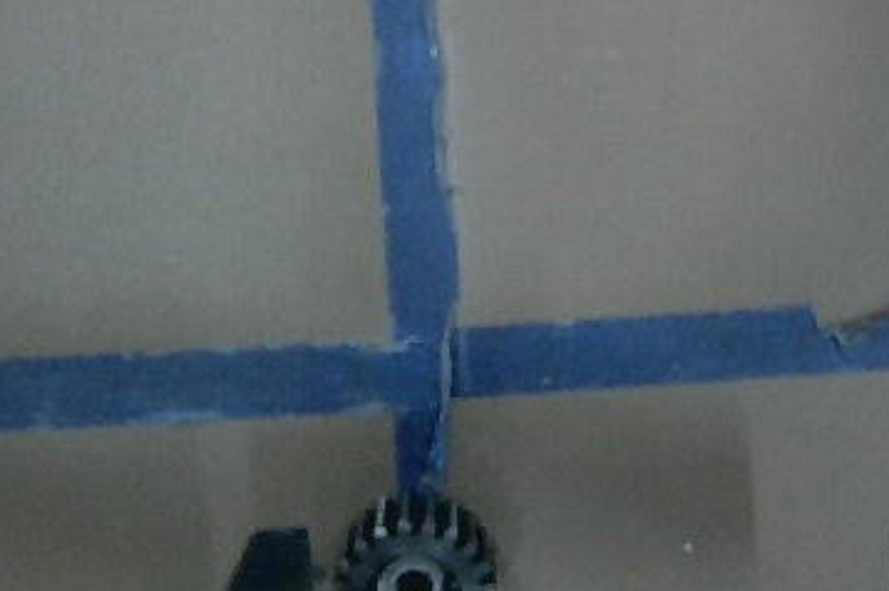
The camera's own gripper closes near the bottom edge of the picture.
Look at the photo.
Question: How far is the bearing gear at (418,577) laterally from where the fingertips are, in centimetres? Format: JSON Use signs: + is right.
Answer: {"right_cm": -2.5}

